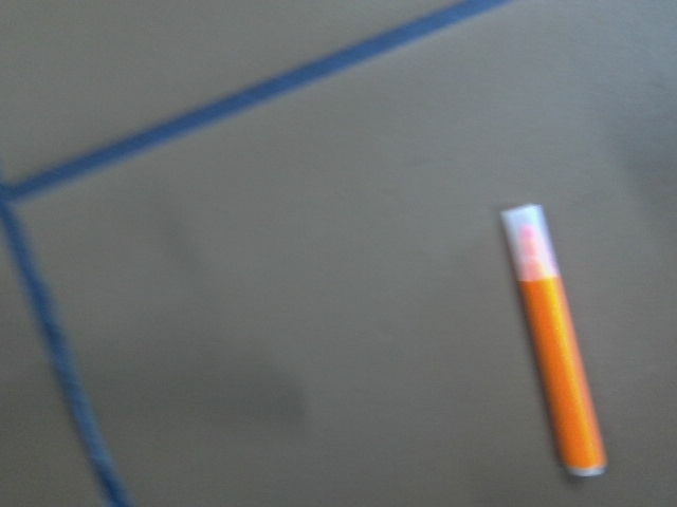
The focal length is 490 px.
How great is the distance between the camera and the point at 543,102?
0.802 ft

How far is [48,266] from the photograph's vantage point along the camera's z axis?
23.1 centimetres

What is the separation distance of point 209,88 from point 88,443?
7.03 inches

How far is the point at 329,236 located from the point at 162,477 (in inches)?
5.53

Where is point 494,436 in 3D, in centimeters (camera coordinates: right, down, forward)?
(7.7, 9.0, 24.3)

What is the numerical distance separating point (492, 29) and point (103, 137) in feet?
0.648

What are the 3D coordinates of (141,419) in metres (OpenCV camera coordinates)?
(-0.094, 0.078, 0.234)

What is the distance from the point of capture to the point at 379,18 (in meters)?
0.245

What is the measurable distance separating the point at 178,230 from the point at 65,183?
0.187 feet

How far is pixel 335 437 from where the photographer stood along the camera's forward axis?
0.240 meters

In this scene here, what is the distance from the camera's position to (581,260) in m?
0.246

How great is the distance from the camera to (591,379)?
24.5 cm

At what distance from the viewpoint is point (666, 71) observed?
24.9cm

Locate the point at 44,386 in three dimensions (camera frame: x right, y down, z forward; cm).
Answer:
(-13.9, 6.1, 23.1)

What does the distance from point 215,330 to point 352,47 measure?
15.4 cm

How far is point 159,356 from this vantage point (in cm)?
23.6

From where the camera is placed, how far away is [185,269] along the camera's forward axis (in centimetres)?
23.7

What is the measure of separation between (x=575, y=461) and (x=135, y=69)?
28.8cm
